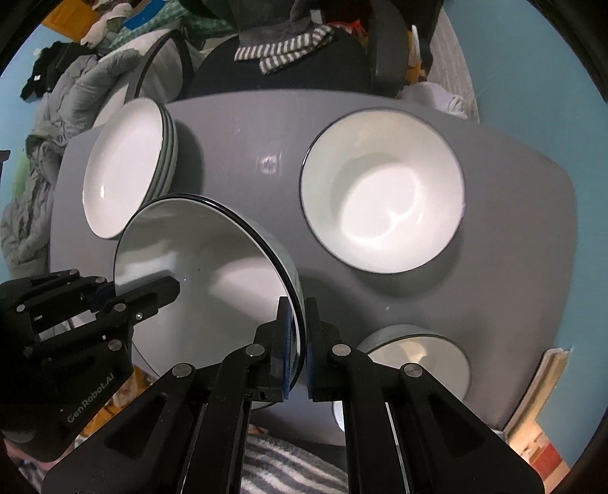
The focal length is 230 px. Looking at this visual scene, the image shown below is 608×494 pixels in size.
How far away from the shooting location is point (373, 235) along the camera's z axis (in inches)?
7.14

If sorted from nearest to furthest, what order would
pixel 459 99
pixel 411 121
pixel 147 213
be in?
1. pixel 147 213
2. pixel 411 121
3. pixel 459 99

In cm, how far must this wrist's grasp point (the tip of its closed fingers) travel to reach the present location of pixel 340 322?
8.1

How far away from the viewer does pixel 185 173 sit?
8.82 inches

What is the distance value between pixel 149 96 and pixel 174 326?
98.5cm

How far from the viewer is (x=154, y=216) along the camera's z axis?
9.7cm

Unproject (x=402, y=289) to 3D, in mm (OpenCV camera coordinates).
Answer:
(90, 35, 181)

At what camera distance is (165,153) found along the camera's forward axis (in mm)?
182

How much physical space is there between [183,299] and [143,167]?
0.638ft

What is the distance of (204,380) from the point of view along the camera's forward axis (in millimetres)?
64

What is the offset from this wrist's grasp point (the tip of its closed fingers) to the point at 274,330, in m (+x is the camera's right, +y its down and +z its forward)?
(-0.009, -0.005, -0.042)

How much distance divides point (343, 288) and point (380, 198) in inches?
3.14

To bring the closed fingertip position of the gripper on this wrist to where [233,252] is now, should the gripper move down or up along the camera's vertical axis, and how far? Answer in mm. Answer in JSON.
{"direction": "up", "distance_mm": 34}

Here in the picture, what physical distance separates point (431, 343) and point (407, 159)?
13.0 cm

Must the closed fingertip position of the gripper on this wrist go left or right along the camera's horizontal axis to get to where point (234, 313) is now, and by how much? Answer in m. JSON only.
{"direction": "left", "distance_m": 0.037}

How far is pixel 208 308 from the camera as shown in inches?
5.38

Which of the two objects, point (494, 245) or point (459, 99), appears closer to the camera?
point (494, 245)

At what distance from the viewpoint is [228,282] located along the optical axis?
0.134 metres

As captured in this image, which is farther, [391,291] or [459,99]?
[459,99]

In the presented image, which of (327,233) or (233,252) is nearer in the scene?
(233,252)

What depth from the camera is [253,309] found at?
0.428 feet

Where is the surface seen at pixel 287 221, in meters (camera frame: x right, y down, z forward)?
(-0.007, -0.023, 0.202)

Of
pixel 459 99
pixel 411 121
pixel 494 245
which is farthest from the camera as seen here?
pixel 459 99

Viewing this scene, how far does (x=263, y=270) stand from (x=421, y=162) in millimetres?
128

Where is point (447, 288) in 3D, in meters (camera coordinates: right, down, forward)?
(0.131, 0.036, 0.171)

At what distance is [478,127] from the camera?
6.08 inches

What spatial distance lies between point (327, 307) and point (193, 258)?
118mm
